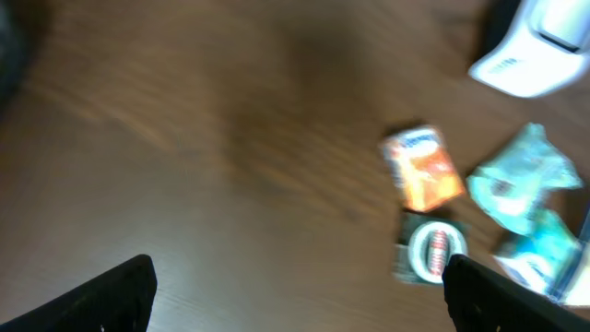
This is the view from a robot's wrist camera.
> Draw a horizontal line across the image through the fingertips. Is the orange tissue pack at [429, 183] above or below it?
In the image, the orange tissue pack at [429, 183] is above the fingertips.
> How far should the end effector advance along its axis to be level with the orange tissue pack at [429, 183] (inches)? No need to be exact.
7 in.
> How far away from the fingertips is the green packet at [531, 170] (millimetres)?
321 mm in a straight line.
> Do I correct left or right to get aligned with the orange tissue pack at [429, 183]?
Right, as far as I can tell.
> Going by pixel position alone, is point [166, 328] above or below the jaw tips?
In the image, point [166, 328] is below the jaw tips.
